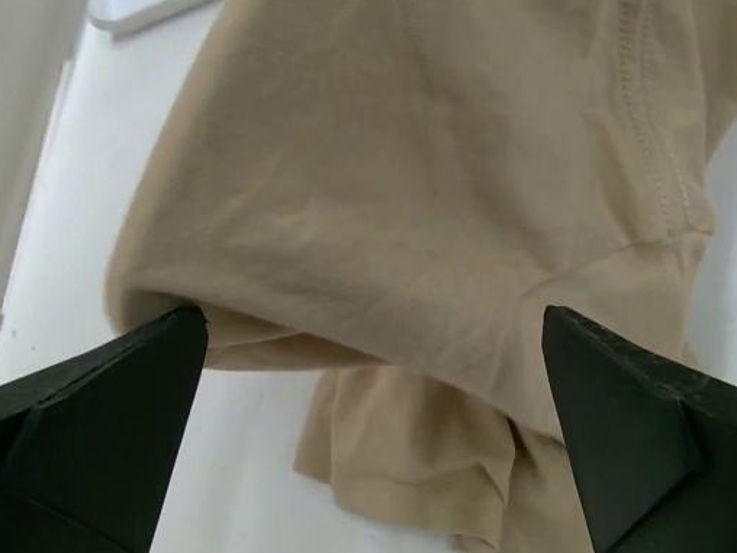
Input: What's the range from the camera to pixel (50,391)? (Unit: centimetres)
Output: 9.3 cm or so.
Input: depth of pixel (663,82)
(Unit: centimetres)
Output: Roughly 24.1 cm.
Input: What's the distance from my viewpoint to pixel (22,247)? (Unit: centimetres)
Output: 50.4 cm, roughly.
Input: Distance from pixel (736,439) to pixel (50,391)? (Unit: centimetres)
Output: Estimated: 9.9 cm.
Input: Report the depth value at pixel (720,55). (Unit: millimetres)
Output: It's roughly 273 mm from the lens.
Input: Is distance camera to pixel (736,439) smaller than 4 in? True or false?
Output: True
